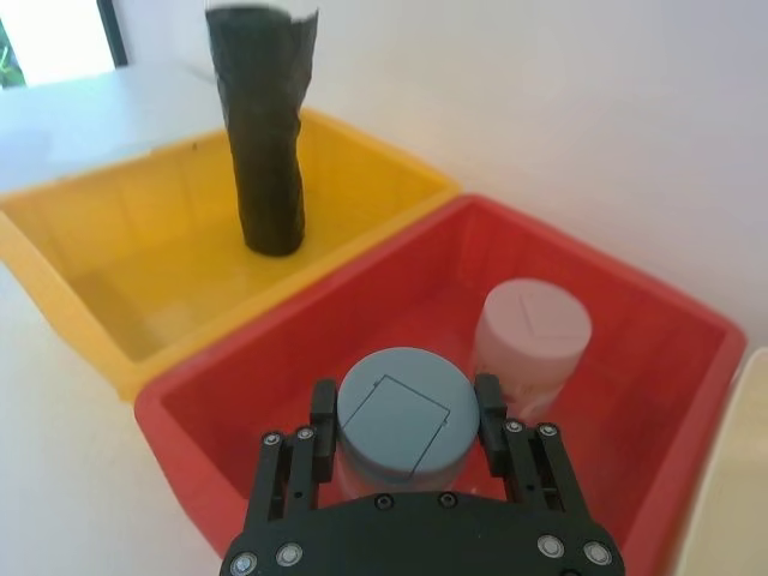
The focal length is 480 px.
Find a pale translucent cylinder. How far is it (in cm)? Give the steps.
Pixel: (534, 331)
Opposite edges: (480, 318), (571, 372)
Size in the image = √((571 − 480)² + (372 − 318)²) = 106 px
Real size ≈ 4.7 cm
Depth = focal length × real size ÷ size in the image = 480 × 4.7 ÷ 106 = 21.3 cm
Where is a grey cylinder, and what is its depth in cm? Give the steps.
Pixel: (396, 414)
Opposite edges: (337, 417), (478, 417)
Size in the image = 478 − 337 = 141 px
Real size ≈ 4.8 cm
Depth = focal length × real size ÷ size in the image = 480 × 4.8 ÷ 141 = 16.3 cm
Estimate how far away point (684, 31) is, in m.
0.26
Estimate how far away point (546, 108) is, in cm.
33.6
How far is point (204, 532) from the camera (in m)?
0.16
